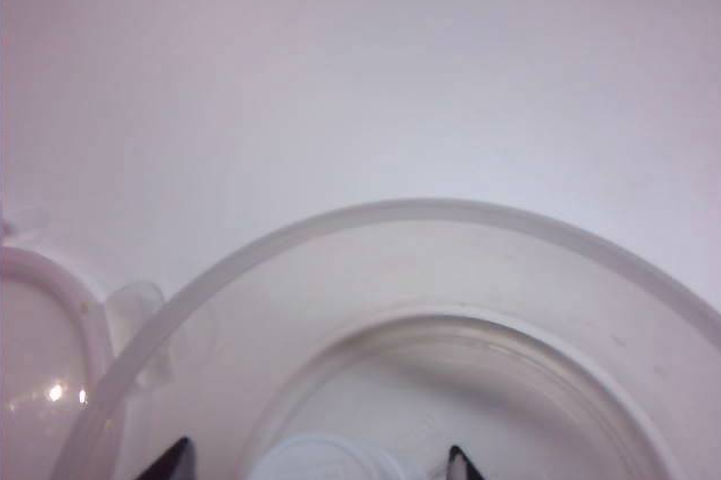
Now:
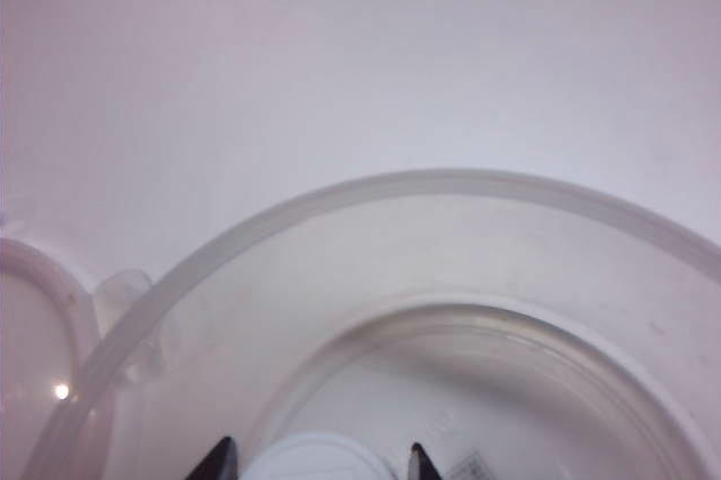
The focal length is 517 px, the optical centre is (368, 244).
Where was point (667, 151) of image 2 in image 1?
[637, 177]
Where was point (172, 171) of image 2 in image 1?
[179, 187]
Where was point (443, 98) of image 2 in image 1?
[433, 124]
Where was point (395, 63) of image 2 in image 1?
[389, 89]
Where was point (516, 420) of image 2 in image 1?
[496, 422]
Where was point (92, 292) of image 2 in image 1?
[104, 302]
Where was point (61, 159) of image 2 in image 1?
[71, 173]
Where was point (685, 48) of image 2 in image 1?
[655, 82]
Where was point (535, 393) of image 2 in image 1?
[514, 399]
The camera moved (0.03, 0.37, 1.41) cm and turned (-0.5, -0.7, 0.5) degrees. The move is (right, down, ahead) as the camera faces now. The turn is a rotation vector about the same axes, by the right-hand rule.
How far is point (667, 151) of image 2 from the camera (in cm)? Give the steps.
In image 1: (637, 177)
Lens distortion: small
Corrected for the turn = (637, 177) rotated by (0.5, 0.7, -0.5) degrees = (645, 170)
Parallax in x = 645 - 667 = -22 px
Pixels from centre = 645 - 368 = 277 px
Depth = (focal length × move right - pixels from centre × move ahead) / parallax = (517 × 0.03 - 277 × 1.41) / (-22) = (15.51 - 390.57) / (-22) = -375.06 / (-22) = 17.0 cm
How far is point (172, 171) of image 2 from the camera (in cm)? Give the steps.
In image 1: (179, 187)
Lens distortion: small
Corrected for the turn = (179, 187) rotated by (0.5, 0.7, -0.5) degrees = (185, 184)
Parallax in x = 185 - 172 = 13 px
Pixels from centre = 185 - 368 = -183 px
Depth = (focal length × move right - pixels from centre × move ahead) / parallax = (517 × 0.03 - (-183) × 1.41) / 13 = (15.51 - (-258.03)) / 13 = 273.54 / 13 = 21.0 cm
